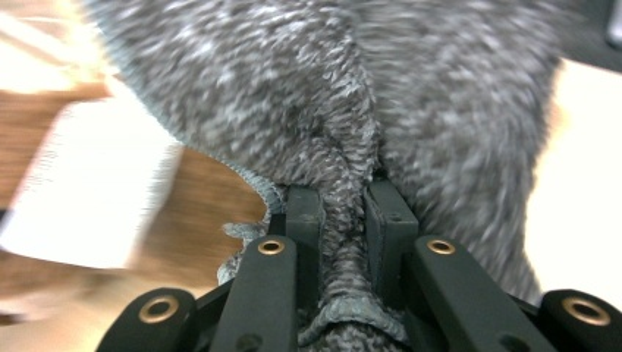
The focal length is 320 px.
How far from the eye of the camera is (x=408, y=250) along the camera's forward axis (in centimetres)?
7.6

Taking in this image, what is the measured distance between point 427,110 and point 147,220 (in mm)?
229

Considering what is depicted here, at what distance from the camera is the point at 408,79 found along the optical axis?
8.9cm

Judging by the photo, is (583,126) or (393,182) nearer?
(393,182)

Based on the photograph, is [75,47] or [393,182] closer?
[393,182]

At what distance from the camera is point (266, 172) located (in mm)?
95

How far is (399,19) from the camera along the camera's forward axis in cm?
8.8

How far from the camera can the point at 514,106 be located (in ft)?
0.282

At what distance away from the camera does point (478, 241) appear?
9.0 centimetres

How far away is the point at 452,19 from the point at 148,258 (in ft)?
0.781

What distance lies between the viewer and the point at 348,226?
9.2 cm

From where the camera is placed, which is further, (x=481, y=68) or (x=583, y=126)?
(x=583, y=126)

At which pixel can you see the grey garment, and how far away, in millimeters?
(345,242), 92 millimeters

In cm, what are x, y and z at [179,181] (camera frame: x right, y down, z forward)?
(-10.6, 0.4, 25.8)

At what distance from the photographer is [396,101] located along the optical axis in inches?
3.56

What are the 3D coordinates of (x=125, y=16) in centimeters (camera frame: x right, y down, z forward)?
(-5.0, -4.3, 8.5)

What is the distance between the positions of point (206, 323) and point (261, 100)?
2.21 inches

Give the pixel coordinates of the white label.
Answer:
(88, 198)

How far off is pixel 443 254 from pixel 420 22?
0.203 ft
